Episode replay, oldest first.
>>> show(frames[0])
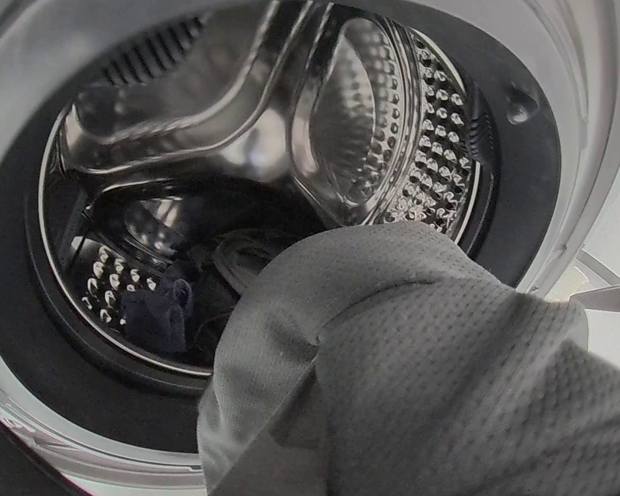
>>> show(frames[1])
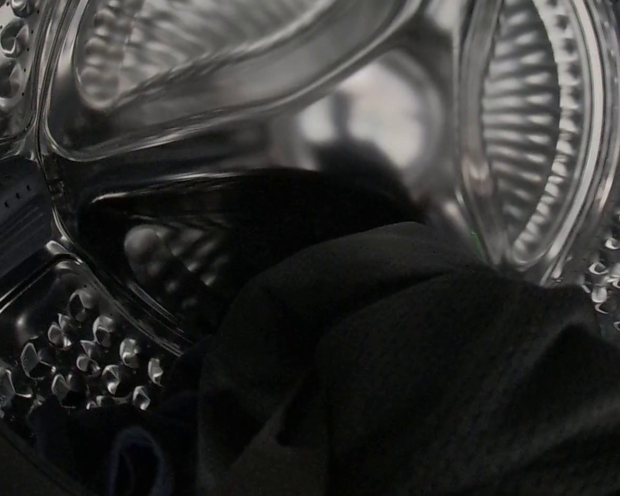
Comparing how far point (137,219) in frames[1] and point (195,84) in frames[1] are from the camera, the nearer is point (195,84) in frames[1].
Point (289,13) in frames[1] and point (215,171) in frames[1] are ten centimetres apart.
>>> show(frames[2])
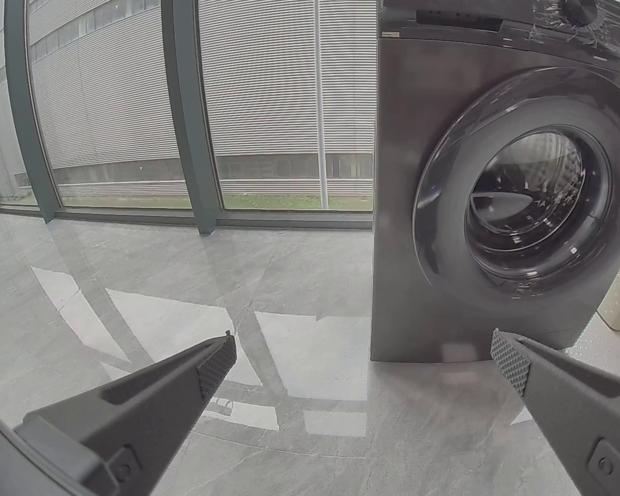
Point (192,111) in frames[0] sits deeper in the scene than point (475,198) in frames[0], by nine centimetres.
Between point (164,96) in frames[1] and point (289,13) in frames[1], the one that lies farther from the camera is point (164,96) in frames[1].
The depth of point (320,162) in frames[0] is thirty-six centimetres.
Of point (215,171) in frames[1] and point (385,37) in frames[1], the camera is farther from point (215,171) in frames[1].
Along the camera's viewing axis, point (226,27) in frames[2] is eighty-nine centimetres out.
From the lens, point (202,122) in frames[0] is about twenty-eight centimetres away.
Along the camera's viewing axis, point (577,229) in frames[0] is fifteen centimetres out.
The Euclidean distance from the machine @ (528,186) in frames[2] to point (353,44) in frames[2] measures eighty-seven centimetres.
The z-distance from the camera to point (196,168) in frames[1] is sixteen centimetres.
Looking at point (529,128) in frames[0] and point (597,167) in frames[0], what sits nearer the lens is point (529,128) in frames[0].
